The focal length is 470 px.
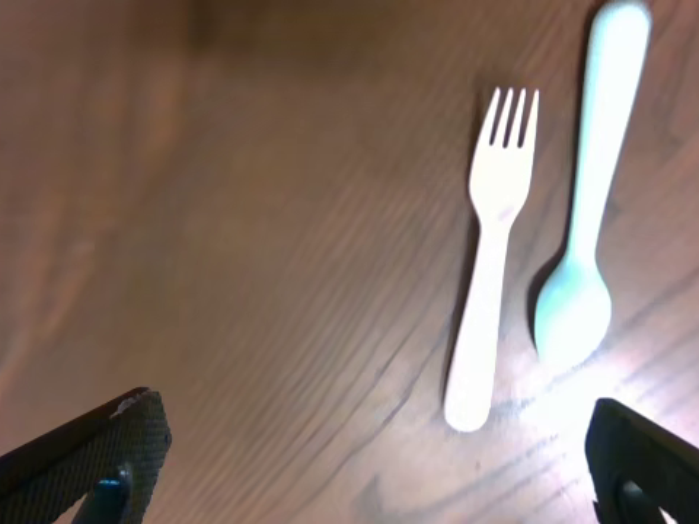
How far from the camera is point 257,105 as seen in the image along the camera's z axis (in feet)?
0.686

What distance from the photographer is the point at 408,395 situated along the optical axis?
0.784 ft

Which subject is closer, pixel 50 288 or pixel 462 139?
pixel 462 139

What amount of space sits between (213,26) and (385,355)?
168 mm

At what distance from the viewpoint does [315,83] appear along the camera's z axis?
0.670 ft

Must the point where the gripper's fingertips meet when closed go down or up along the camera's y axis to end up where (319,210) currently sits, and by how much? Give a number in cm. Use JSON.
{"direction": "up", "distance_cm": 5.8}

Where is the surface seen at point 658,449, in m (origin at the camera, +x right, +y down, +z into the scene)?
(0.047, 0.028, 0.069)

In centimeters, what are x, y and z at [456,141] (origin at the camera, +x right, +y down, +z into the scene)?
(4.7, -5.2, 20.4)

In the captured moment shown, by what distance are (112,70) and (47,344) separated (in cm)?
14.4

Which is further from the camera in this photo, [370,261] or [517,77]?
[370,261]

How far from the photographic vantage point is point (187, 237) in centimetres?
22.9

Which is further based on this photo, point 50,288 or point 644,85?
point 50,288

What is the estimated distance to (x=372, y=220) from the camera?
21.7 centimetres

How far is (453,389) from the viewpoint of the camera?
0.758ft

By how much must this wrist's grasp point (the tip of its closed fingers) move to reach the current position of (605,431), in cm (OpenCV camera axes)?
(4.2, -0.4, -1.2)

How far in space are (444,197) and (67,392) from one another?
8.79 inches

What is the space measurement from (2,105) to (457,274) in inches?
8.77

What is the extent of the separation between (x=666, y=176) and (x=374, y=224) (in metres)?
0.129

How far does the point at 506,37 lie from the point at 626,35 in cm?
4.6

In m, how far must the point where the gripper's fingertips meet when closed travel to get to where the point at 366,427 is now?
0.160

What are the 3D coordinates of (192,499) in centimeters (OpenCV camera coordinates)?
(-8.8, 13.5, 27.0)

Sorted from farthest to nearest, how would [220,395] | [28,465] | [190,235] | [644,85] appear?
[220,395] > [190,235] > [644,85] > [28,465]

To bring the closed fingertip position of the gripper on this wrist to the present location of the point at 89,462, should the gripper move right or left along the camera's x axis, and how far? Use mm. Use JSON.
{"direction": "left", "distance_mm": 45}

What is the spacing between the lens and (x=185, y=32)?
204mm

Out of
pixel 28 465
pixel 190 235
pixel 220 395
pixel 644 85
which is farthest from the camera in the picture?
pixel 220 395

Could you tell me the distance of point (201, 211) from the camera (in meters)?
0.225

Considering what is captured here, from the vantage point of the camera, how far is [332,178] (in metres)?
0.214
